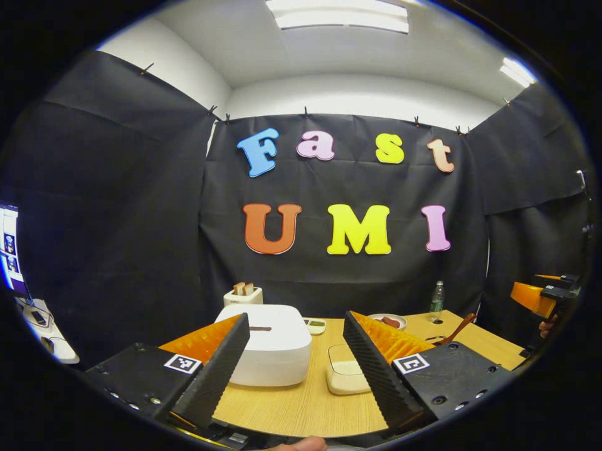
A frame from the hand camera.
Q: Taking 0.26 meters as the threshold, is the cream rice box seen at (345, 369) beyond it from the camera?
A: yes
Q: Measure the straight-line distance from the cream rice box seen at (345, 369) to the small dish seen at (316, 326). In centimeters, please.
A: 33.9 centimeters
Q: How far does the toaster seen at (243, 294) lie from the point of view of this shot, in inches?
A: 28.7 inches
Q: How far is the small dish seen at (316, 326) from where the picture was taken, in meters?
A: 0.721 meters
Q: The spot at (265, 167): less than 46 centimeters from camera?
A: no
